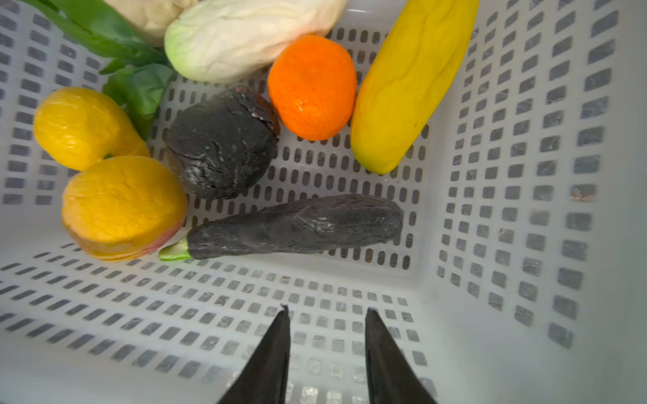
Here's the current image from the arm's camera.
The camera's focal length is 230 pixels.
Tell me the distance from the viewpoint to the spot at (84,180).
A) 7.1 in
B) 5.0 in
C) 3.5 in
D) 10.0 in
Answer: B
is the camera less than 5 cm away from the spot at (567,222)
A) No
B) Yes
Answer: A
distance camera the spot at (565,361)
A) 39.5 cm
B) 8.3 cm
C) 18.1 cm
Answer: B
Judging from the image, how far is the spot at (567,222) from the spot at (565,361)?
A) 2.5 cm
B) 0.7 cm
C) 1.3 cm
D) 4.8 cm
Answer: D
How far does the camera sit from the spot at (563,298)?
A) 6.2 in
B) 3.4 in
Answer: B
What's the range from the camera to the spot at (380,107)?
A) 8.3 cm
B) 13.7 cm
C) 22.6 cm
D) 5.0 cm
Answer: B
